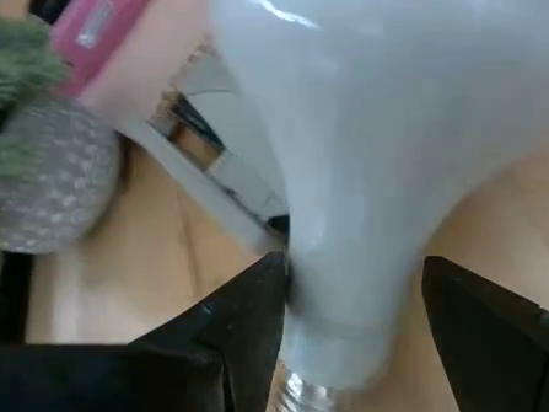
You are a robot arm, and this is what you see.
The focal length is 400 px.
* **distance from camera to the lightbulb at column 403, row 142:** 8.1 cm
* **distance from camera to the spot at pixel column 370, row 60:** 7.4 cm
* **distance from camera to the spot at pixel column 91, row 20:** 29.2 cm
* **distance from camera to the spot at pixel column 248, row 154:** 15.1 cm
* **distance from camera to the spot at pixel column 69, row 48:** 29.5 cm
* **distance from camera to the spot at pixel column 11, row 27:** 19.9 cm
